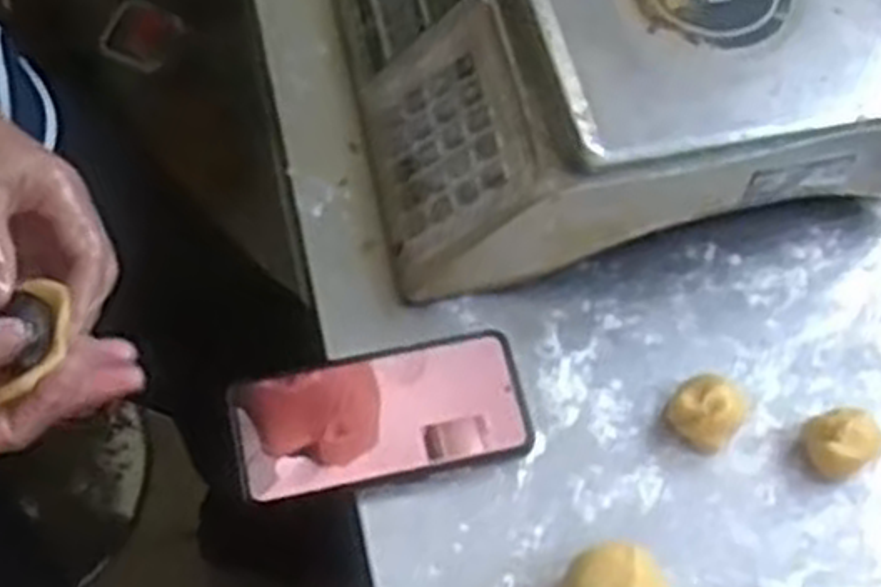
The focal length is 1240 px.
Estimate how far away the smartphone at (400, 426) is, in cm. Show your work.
Edge pixels: (236, 447), (522, 391)
Actual size across the line of sight ≈ 16.6 cm
Apparent size = √((522 − 236)² + (447 − 391)²) = 291 px
Distance = focal length × actual size ÷ apparent size = 1240 × 16.6 ÷ 291 = 70.7 cm
